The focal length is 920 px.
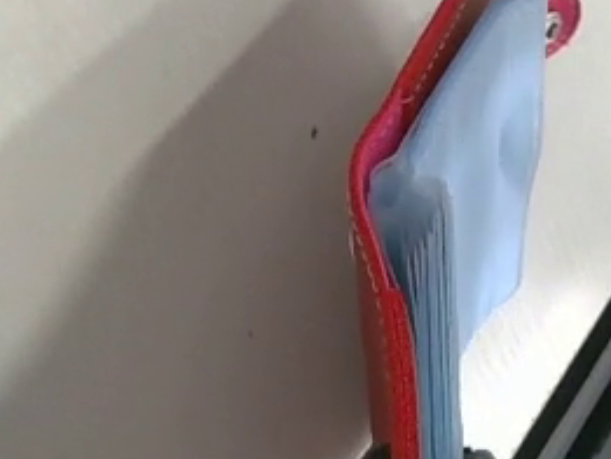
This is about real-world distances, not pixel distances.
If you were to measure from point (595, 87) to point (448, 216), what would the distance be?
17.0 centimetres

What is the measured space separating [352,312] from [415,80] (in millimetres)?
72

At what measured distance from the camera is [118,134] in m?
0.171

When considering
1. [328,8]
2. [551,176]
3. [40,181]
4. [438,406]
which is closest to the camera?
[438,406]

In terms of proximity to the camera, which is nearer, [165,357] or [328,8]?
[165,357]

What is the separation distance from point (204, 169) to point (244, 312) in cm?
3.0

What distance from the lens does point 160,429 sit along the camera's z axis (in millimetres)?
179

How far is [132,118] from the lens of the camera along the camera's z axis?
0.173 meters

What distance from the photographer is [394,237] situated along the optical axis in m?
0.137

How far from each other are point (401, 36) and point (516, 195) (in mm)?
58

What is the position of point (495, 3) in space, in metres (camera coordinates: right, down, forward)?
(0.036, -0.042, 0.176)

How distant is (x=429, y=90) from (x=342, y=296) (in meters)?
0.065

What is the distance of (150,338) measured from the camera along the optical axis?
0.177 m

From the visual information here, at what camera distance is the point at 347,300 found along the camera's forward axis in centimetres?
21.4

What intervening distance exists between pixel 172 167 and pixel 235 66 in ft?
0.082

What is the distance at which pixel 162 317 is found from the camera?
179 millimetres

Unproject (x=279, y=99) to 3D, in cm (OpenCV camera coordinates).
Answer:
(-0.5, -2.6, 19.7)

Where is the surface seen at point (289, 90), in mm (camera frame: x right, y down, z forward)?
(-3, -28, 199)

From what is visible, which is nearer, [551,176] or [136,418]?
[136,418]

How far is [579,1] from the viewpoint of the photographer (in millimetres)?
275

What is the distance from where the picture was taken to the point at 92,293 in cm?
16.8

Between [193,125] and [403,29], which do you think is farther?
[403,29]

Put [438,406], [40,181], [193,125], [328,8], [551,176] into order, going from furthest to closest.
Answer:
[551,176]
[328,8]
[193,125]
[40,181]
[438,406]
